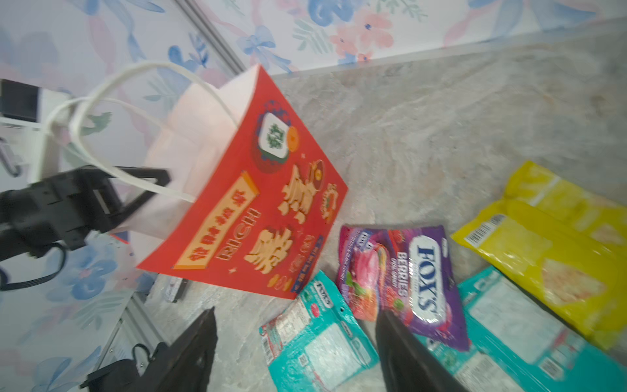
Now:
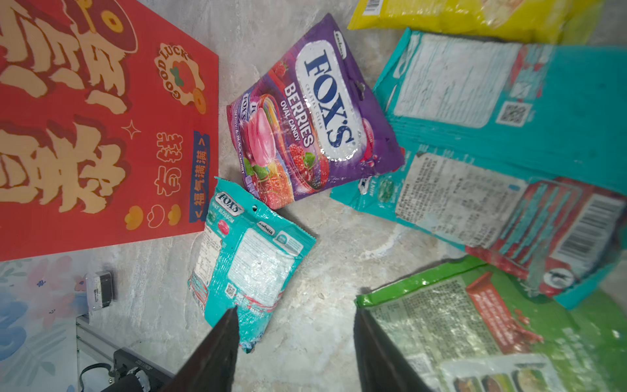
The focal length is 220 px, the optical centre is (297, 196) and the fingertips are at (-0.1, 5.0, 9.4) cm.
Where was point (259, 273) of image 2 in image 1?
[331, 361]
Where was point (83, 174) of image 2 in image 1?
[274, 253]
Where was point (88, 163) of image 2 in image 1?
[279, 248]
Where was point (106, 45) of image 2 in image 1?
[312, 188]
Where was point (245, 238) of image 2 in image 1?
[329, 328]
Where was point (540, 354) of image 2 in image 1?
out of view
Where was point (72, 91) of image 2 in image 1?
[293, 212]
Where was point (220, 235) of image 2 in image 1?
[310, 314]
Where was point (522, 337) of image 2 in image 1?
out of view
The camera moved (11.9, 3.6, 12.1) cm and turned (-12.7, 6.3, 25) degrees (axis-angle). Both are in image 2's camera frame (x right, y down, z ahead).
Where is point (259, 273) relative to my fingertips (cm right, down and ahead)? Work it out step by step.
Match in image 1: (331, 361)
Lens distortion: small
Corrected for the turn = (331, 361) rotated by (12.7, -6.3, -25) degrees = (352, 273)
Shift in x = 352 − 259 = 93 px
Pixels from centre = 352 − 297 = 55 px
Depth = (focal length × move right − pixels from centre × move ahead) / shift = (220 × 11.9 − 55 × 12.1) / 93 = (2618 − 665.5) / 93 = 1952.5 / 93 = 21.0 cm
Right of the camera ≈ -3.6 cm
Down from the camera ≈ 6.9 cm
From the fingertips = (right, down, depth) − fingertips = (-3.6, 6.9, 21.0) − (-0.1, 5.0, 9.4) = (-3.5, 1.9, 11.6) cm
If I closed now, would that point be between the fingertips? no
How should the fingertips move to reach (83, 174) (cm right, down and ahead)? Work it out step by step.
Match in image 1: (274, 253)
Lens distortion: small
Corrected for the turn = (274, 253) rotated by (12.7, -6.3, -25) degrees = (267, 214)
Shift in x = 267 − 83 = 184 px
Pixels from centre = 267 − 297 = -30 px
Depth = (focal length × move right − pixels from centre × move ahead) / shift = (220 × 11.9 − (-30) × 12.1) / 184 = (2618 − (-363)) / 184 = 2981 / 184 = 16.2 cm
Right of the camera = (x − centre x) × depth / focal length = (83 − 297) × 16.2 / 220 = -15.8 cm
Down from the camera = (y − centre y) × depth / focal length = (174 − 196) × 16.2 / 220 = -1.6 cm
From the fingertips = (right, down, depth) − fingertips = (-15.8, -1.6, 16.2) − (-0.1, 5.0, 9.4) = (-15.7, -6.6, 6.8) cm
If I closed now, would that point be between the fingertips? no
